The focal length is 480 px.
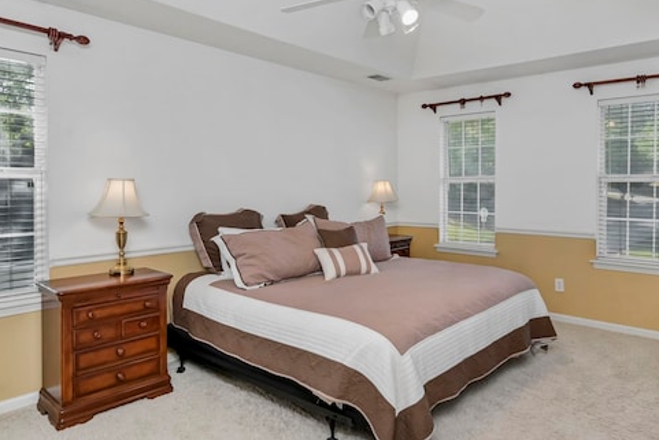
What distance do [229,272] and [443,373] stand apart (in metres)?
1.71

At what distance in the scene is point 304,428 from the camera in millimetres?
2628

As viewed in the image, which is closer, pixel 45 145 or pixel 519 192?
pixel 45 145

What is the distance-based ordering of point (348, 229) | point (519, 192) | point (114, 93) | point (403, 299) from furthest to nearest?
point (519, 192)
point (348, 229)
point (114, 93)
point (403, 299)

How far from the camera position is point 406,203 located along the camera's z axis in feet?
19.1

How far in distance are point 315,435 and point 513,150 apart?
3569mm

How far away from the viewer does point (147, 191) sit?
357cm

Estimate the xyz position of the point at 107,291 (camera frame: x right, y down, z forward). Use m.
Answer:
(-1.29, 0.41, 2.85)

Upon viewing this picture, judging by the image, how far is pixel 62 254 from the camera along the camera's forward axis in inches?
124

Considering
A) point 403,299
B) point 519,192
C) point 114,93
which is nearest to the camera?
point 403,299

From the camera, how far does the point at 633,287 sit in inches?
165

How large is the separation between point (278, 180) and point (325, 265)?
1248 mm

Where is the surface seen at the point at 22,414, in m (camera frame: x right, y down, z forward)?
(-1.79, 1.13, 2.89)

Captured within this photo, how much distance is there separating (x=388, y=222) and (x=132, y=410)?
3651mm

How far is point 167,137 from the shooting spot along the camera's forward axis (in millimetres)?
3655

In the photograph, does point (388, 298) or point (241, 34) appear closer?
point (388, 298)

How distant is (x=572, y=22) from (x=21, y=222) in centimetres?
434

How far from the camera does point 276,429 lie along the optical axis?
8.61ft

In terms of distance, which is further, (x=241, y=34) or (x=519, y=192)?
(x=519, y=192)

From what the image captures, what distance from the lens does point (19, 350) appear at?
2986mm

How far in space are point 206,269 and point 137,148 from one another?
1.05 meters

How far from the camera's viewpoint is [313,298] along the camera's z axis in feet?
9.56

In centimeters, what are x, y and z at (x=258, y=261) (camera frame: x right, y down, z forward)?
(-49, 28, 335)
